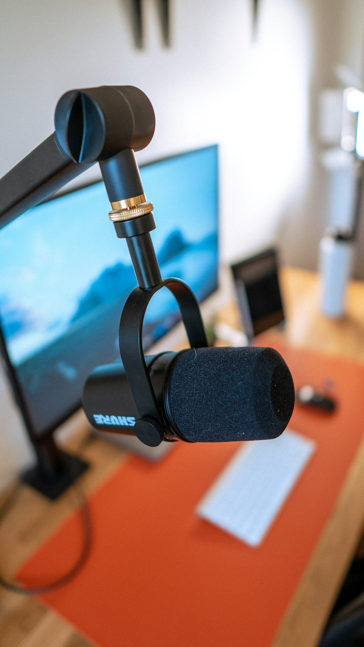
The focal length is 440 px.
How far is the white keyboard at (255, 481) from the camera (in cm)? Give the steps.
Edge pixels: (289, 430), (229, 533)
Actual size across the line of sight ~ 23.5 cm
Size in pixels = sqrt((289 - 229)**2 + (533 - 430)**2) = 119 px
Distance from the camera = focal length * actual size / size in pixels = 440 * 23.5 / 119 = 86.9 cm
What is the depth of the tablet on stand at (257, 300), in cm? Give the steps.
Edge pixels: (252, 255), (266, 329)
Actual size across the line of sight ~ 21.0 cm
Size in pixels = sqrt((266 - 252)**2 + (329 - 255)**2) = 75 px
Distance from the camera = focal length * actual size / size in pixels = 440 * 21.0 / 75 = 123.2 cm
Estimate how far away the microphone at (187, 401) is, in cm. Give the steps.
Edge pixels: (82, 399), (294, 393)
Actual size across the line of sight ~ 14.0 cm
Size in pixels = sqrt((294 - 82)**2 + (399 - 393)**2) = 212 px
Distance from the camera = focal length * actual size / size in pixels = 440 * 14.0 / 212 = 29.1 cm
